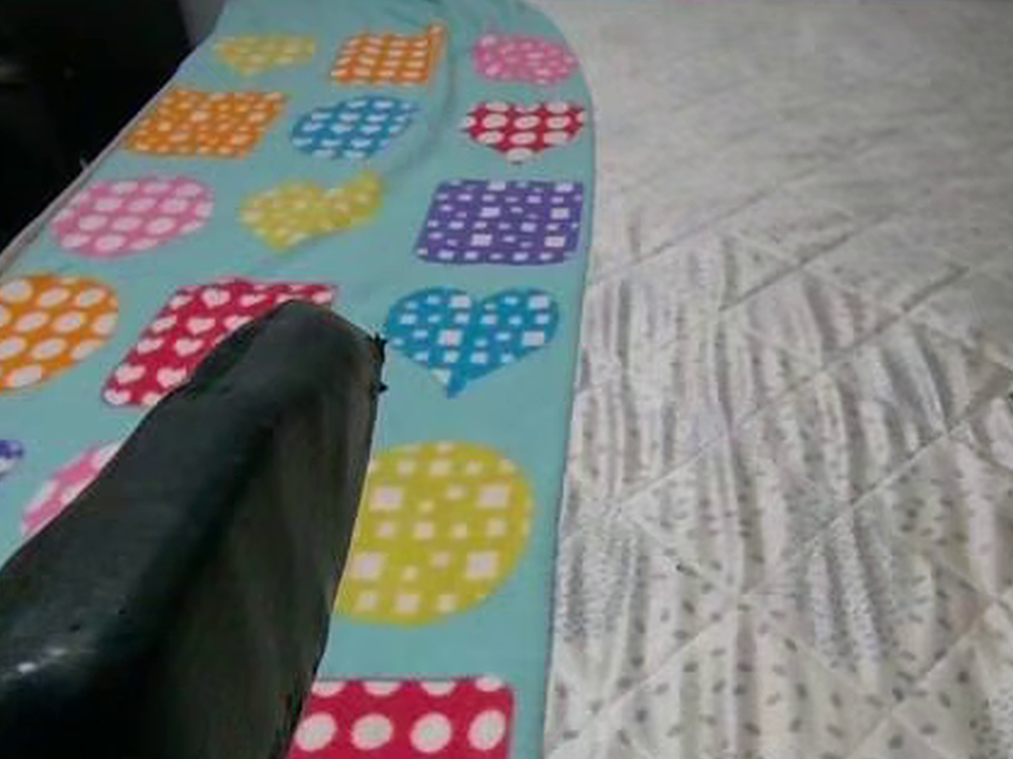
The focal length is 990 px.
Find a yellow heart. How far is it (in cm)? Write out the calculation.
Location: (291, 213)
Edge pixels: (249, 226), (381, 187)
Size in pixels = sqrt((381 - 249)^2 + (226 - 187)^2) = 138 px
True size: about 11.5 cm
Distance from the camera = focal length * true size / size in pixels = 990 * 11.5 / 138 = 82.5 cm
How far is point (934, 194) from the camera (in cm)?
86.2
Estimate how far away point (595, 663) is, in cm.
48.9
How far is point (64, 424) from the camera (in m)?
0.631
